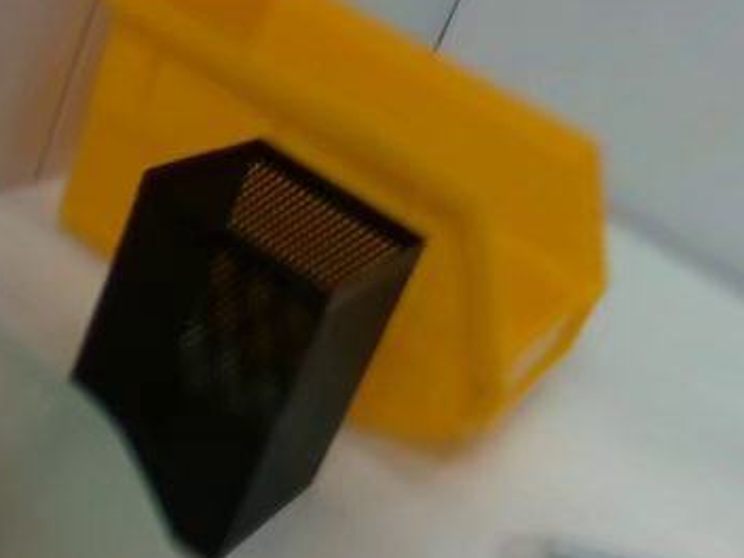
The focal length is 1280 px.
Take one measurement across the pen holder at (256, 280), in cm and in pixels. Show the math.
True size ≈ 9.3 cm
Edge pixels: (103, 288), (348, 403)
Apparent size = sqrt((348 - 103)^2 + (403 - 288)^2) = 271 px
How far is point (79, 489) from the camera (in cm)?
34.6
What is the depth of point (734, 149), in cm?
83.1
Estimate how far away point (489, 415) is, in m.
0.487
